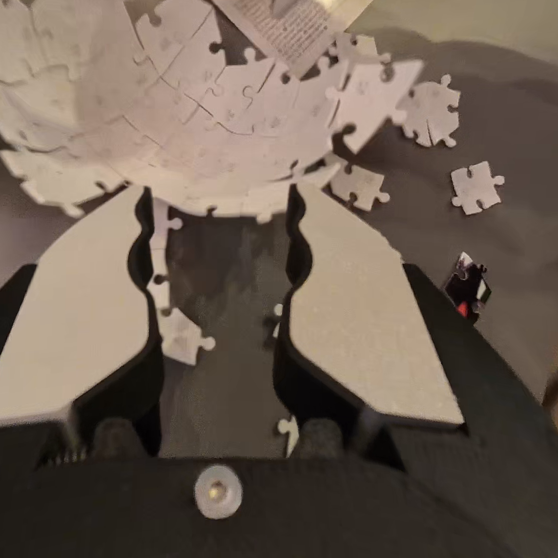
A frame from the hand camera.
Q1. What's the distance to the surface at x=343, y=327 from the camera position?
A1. approx. 0.080m

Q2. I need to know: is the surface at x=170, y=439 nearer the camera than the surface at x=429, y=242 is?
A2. yes

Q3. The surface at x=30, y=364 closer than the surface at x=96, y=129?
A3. yes

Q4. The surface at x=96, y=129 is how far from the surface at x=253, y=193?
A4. approx. 0.071m

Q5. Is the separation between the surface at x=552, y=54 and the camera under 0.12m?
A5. no

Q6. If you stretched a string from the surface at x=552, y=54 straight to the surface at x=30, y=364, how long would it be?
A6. approx. 0.359m

